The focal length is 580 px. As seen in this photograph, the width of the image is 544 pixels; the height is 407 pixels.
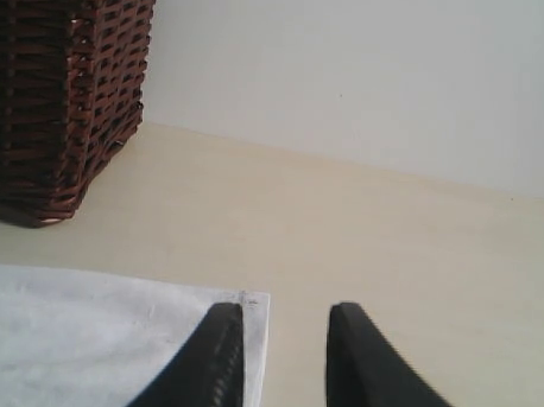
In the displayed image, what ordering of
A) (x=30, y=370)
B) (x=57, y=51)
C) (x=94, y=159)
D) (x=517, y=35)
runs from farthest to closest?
(x=517, y=35) > (x=94, y=159) > (x=57, y=51) > (x=30, y=370)

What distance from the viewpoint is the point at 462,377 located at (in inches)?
15.86

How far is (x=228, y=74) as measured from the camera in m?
0.650

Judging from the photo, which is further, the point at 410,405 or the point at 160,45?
the point at 160,45

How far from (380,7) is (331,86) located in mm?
98

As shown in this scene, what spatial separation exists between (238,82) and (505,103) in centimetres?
30.1

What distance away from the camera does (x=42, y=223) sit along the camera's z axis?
1.521ft

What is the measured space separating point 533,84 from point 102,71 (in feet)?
1.502

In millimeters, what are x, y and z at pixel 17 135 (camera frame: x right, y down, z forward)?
(-185, -49, 430)

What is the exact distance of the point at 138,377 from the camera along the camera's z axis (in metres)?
0.339

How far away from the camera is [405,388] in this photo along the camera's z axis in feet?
0.278

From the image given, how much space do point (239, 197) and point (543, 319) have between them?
0.286 m

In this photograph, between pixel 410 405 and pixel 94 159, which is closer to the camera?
pixel 410 405

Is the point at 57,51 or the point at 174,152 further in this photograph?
the point at 174,152

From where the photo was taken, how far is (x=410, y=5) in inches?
23.61

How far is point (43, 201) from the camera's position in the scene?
0.458m

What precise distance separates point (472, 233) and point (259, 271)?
25.4 cm

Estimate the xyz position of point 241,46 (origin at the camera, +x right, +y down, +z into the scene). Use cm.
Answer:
(-3.3, -17.1, 63.2)

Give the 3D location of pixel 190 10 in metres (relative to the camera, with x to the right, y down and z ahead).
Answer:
(-0.086, -0.204, 0.614)

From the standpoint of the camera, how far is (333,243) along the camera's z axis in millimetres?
527

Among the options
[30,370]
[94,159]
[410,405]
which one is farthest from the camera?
[94,159]

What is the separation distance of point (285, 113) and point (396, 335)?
0.323 metres

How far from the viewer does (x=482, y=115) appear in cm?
66.0
